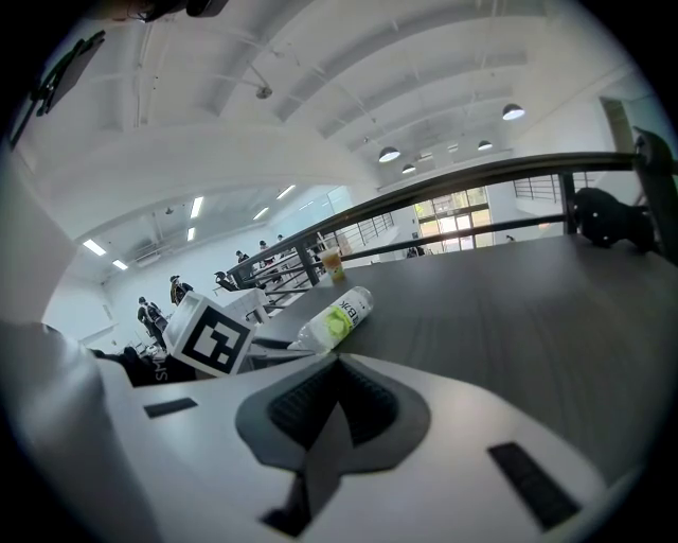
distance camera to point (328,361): 0.10 m
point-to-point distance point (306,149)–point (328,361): 4.51 m
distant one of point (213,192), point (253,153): point (253,153)
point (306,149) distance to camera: 3.26 m
